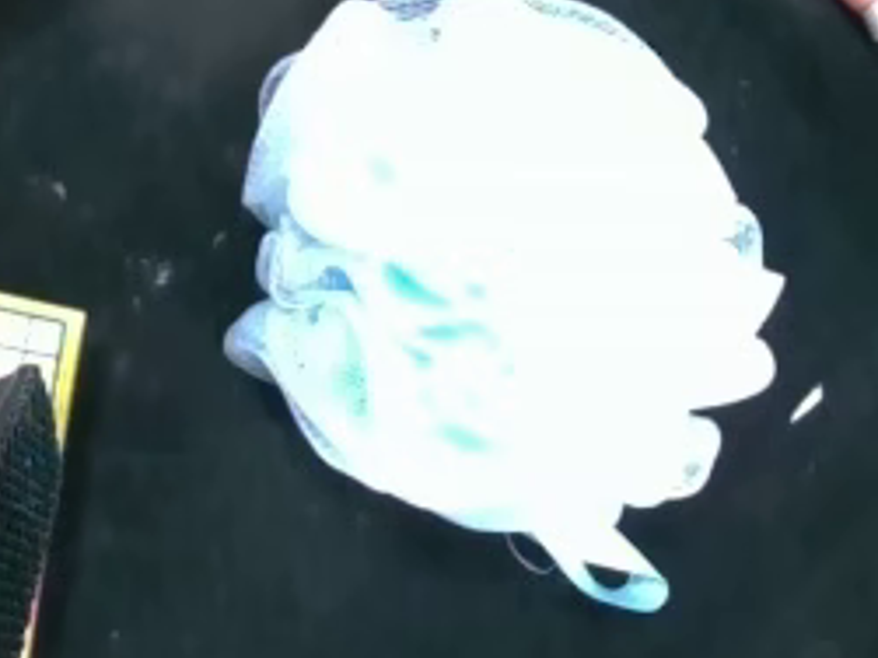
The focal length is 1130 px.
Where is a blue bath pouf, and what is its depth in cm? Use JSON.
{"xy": [505, 257], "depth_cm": 25.5}
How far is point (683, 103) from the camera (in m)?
0.29
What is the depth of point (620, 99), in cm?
28.0
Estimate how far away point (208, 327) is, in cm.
31.9
